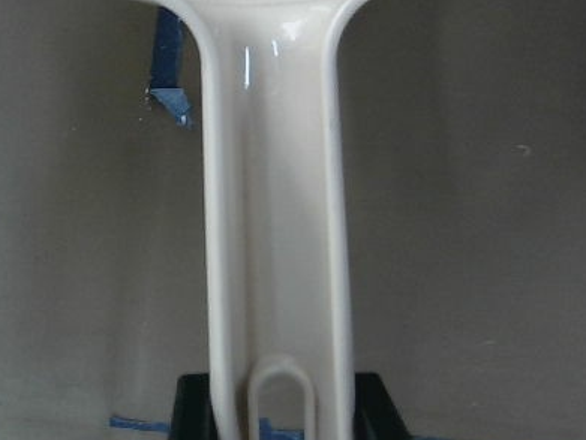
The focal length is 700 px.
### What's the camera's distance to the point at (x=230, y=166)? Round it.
~15 cm

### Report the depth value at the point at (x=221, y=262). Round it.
~15 cm

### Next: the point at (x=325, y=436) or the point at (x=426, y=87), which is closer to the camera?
the point at (x=325, y=436)

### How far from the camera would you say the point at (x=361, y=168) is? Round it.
~26 cm

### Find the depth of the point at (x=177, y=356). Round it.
~26 cm

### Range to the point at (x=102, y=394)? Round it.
~26 cm

